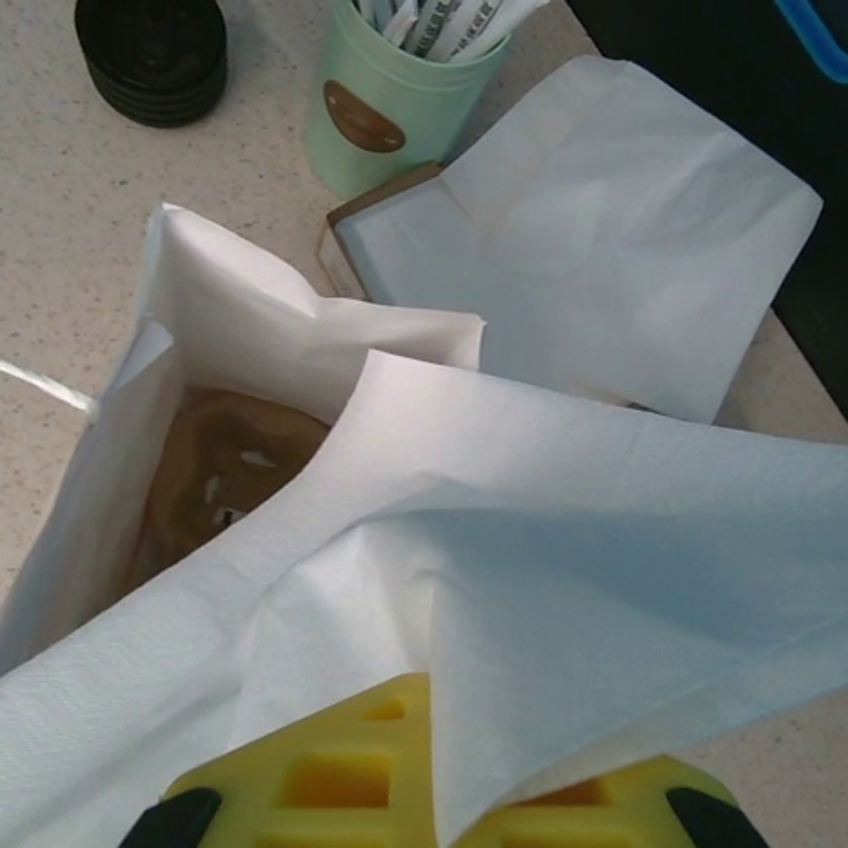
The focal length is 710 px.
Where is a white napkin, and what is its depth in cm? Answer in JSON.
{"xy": [618, 235], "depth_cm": 49.0}
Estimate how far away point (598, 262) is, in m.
0.507
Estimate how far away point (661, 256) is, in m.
0.503
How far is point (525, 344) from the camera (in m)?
0.503
